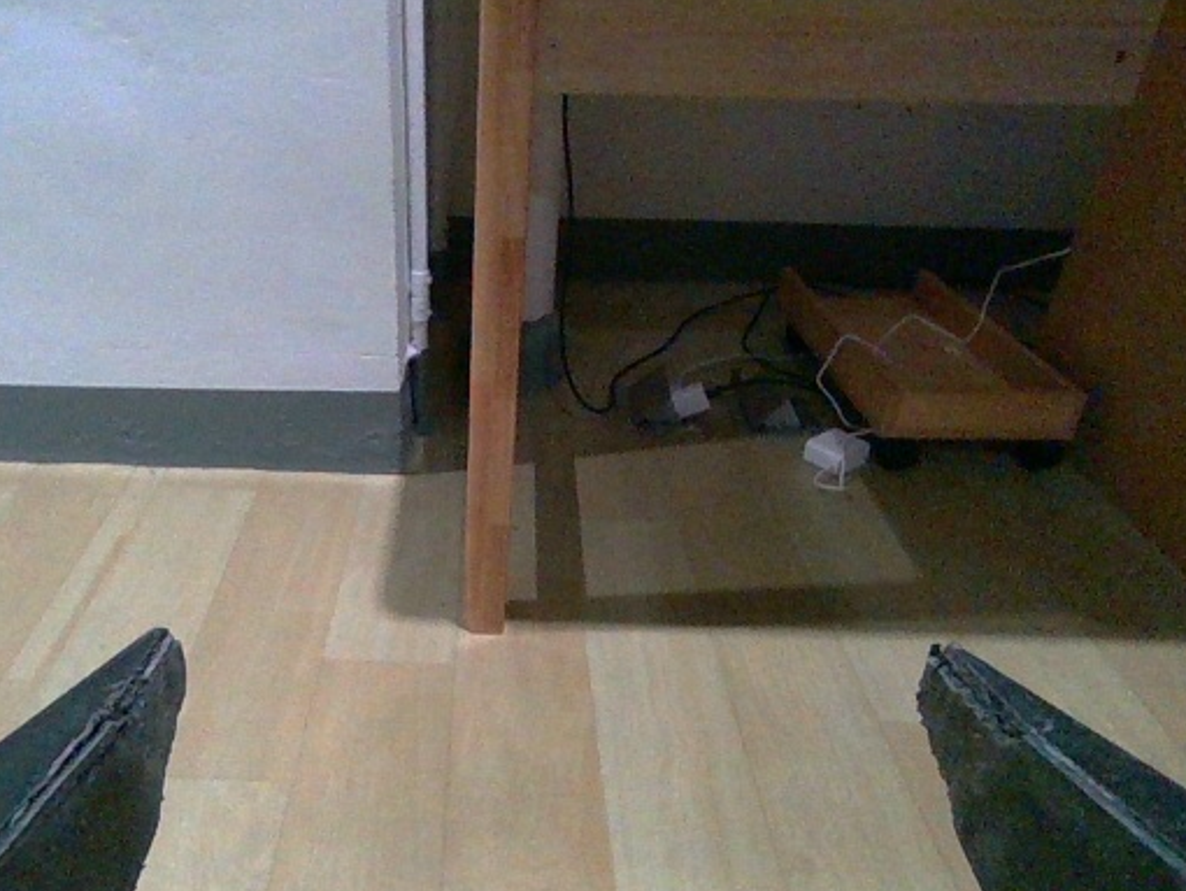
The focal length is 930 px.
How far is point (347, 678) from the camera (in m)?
0.843
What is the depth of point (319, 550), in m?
0.999
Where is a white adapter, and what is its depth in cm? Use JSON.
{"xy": [833, 452], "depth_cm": 115.3}
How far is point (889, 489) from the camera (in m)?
1.121
